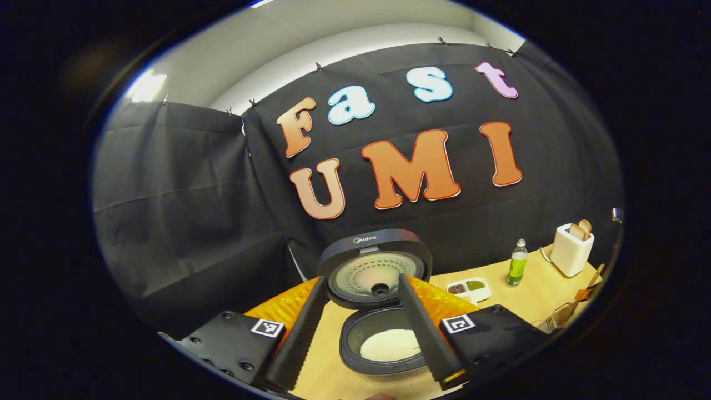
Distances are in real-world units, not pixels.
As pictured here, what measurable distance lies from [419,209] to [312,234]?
2.257 ft

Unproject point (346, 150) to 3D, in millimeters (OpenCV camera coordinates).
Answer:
(-39, -262, 785)

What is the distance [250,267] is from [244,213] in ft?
1.11

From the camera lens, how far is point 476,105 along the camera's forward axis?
51.5 centimetres

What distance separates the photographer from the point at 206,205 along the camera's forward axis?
2.024 ft

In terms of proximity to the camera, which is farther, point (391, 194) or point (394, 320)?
point (391, 194)

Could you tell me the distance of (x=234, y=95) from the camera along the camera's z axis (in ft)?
3.48

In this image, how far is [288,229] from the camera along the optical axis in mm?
1084

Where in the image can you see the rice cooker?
(383, 355)

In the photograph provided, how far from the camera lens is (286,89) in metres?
0.88

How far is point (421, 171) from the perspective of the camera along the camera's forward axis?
0.66 meters

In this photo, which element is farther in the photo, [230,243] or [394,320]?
[230,243]

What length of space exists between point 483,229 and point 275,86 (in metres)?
1.63

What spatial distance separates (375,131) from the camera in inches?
28.21

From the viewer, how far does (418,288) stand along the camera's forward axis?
4.44 inches

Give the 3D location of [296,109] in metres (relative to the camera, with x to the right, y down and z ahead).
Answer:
(-0.339, -0.605, 0.861)

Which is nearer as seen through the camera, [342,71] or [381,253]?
[381,253]

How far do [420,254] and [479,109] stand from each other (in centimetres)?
72.3
